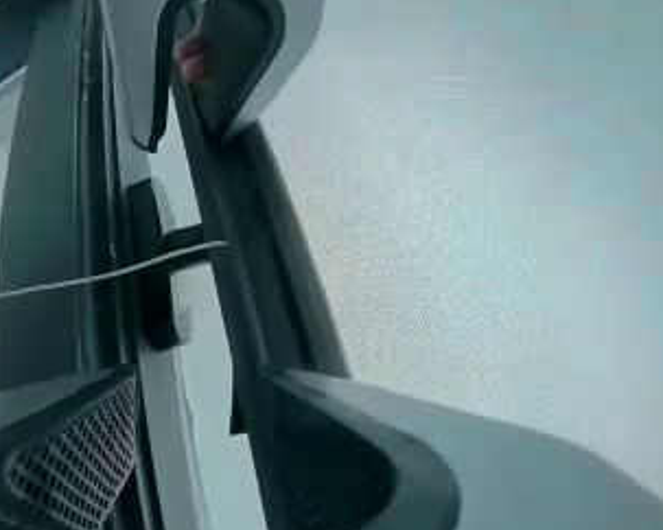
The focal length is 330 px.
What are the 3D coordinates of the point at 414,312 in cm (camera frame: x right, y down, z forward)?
(5.0, 2.8, 21.2)

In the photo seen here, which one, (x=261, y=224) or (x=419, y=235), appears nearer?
(x=261, y=224)

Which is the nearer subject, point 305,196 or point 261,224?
point 261,224

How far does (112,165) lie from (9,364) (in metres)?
0.150

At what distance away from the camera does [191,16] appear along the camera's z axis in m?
0.154

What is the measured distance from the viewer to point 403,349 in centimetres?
20.7

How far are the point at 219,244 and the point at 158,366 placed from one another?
10.2cm

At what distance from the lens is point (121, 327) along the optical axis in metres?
0.153

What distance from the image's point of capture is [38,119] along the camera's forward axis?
178 millimetres

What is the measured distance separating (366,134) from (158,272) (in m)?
0.176

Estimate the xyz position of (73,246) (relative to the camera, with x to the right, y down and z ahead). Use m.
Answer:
(-0.142, -0.006, 0.146)

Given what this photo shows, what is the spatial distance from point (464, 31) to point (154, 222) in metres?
0.310

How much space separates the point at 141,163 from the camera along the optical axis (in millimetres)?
210

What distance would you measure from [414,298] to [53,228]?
0.227m

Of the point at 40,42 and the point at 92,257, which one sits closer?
the point at 92,257

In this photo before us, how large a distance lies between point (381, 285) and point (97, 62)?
0.958ft

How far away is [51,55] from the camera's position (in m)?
0.199

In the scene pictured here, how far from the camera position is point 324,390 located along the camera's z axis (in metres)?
0.085

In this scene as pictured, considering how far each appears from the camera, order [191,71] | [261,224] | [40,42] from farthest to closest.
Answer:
[40,42], [191,71], [261,224]

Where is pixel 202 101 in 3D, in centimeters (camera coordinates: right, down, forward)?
(-6.8, -9.3, 16.2)

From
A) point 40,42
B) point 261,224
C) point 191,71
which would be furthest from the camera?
point 40,42

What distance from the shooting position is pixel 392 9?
27.5 cm

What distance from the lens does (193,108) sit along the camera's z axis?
0.164m
